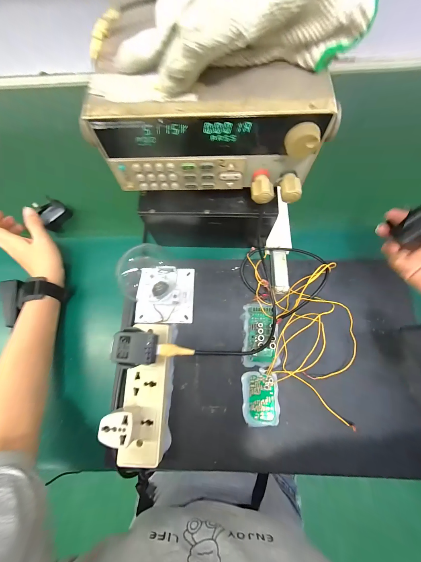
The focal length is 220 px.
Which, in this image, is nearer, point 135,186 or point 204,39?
point 204,39

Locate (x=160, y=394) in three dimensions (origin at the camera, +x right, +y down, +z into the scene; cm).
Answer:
(-6.5, 14.9, 29.4)

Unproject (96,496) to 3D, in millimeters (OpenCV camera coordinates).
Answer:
(-484, 914, 955)

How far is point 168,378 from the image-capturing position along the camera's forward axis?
12.78 inches

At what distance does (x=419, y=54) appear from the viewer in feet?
1.708

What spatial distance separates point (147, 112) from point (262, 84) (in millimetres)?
104

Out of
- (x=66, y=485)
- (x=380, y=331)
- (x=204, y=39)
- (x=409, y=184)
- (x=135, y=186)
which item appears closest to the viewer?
(x=204, y=39)

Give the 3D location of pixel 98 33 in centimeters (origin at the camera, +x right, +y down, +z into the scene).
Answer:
(-10.8, -23.9, 21.7)

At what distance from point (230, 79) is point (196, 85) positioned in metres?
0.032

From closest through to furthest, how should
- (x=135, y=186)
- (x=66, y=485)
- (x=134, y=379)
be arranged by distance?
(x=135, y=186), (x=134, y=379), (x=66, y=485)

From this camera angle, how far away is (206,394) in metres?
0.320

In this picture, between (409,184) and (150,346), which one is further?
(409,184)

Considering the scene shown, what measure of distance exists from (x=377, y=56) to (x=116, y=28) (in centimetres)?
67.5

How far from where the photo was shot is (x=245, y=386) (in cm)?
31.9

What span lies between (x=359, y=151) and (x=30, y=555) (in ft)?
2.973

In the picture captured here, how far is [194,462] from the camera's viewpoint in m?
0.293

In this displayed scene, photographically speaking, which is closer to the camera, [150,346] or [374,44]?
[150,346]

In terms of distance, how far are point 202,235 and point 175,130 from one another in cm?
19.6

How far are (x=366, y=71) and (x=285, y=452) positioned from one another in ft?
2.758

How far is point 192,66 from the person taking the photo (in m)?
0.167

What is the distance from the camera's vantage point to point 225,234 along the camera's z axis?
1.300ft

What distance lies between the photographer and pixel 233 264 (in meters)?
0.371

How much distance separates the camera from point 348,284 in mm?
364
